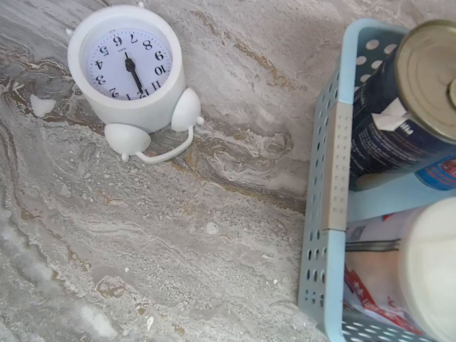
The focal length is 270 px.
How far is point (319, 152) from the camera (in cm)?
22.2
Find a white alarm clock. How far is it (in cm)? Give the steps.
Location: (123, 51)
Edges: (91, 106), (181, 61)
Span in pixels = √((181 - 91)² + (106 - 61)²) = 101 px
Physical span ≈ 7.7 cm
Depth = focal length × physical span / span in pixels = 270 × 7.7 / 101 = 20.6 cm
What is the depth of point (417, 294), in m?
0.116
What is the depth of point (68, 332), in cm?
20.5
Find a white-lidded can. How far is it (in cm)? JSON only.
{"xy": [441, 275], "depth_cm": 11.9}
